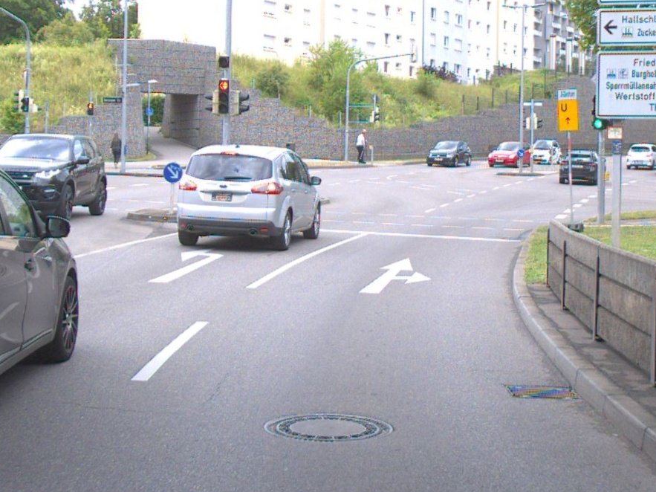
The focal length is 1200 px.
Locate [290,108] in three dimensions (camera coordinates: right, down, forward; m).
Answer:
(-2.20, -7.72, 70.29)

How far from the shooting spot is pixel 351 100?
2894 inches

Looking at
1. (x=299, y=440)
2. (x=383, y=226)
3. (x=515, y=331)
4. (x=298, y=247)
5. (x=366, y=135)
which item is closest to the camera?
(x=299, y=440)

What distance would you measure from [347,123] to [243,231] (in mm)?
55369

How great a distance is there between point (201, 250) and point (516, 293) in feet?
21.3

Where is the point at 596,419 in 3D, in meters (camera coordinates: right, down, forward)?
(1.73, 1.06, 7.79)

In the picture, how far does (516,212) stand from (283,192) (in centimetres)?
1573

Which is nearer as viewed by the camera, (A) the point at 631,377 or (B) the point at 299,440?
(B) the point at 299,440

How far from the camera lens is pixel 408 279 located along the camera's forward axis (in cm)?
1605

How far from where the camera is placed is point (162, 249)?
19.1 meters

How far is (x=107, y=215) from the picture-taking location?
26779 millimetres

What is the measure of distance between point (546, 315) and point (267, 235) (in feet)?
27.0

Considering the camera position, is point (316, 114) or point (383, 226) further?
point (316, 114)

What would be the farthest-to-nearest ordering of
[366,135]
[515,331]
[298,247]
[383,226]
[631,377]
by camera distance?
[366,135] > [383,226] > [298,247] > [515,331] > [631,377]

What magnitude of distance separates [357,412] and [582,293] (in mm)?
4325

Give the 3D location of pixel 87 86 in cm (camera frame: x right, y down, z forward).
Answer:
(-1356, -856, 6743)

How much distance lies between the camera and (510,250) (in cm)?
2162

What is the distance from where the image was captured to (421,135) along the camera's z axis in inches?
3093

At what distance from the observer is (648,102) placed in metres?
18.5

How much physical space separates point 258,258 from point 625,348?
9.68m

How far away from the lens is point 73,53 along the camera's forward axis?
70237mm

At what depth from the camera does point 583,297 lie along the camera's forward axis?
37.4 ft

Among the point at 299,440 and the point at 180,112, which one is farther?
the point at 180,112
